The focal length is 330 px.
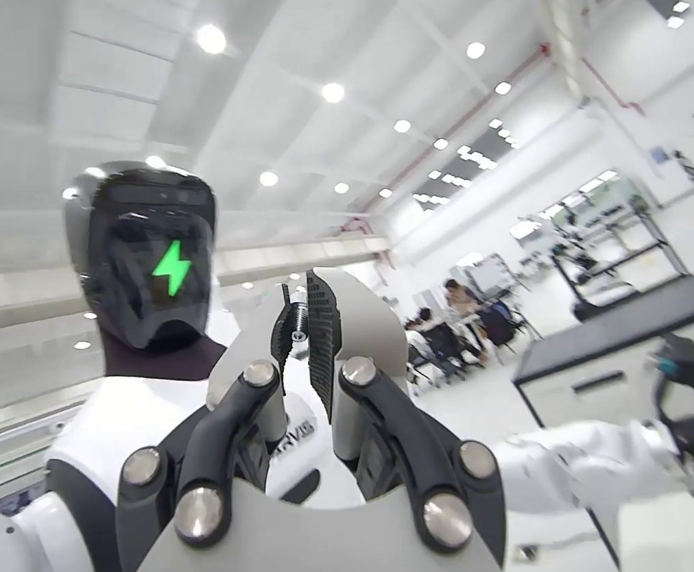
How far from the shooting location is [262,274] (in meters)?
5.302

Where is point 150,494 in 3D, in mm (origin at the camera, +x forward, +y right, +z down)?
(61, -40, 42)

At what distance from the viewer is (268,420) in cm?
8.4

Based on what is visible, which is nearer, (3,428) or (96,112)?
(96,112)

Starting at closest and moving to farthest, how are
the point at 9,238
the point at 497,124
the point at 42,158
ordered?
the point at 42,158 < the point at 9,238 < the point at 497,124

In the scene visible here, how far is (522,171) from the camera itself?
5.318 meters

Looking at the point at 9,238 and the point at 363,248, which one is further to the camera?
the point at 363,248

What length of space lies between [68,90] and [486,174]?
5.511 meters

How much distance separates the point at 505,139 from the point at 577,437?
621.1 centimetres

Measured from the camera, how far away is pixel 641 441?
38.7cm

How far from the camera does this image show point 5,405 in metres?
4.016

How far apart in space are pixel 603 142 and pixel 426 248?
3009mm

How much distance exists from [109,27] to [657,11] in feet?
20.730

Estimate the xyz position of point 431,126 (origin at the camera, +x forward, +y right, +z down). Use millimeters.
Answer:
(5271, 1286, -2522)

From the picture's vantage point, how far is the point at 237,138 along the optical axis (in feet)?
11.653

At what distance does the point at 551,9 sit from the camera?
12.486ft

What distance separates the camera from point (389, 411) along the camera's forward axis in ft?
0.254

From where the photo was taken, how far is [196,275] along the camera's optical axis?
39.3 cm

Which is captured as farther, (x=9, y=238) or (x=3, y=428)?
(x=3, y=428)

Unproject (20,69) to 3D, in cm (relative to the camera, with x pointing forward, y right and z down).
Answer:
(206.9, -231.3, -154.5)

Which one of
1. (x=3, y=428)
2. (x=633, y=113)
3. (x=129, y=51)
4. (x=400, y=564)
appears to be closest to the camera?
(x=400, y=564)

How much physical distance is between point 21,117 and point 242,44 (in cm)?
184.9

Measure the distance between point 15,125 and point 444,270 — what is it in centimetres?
560.9
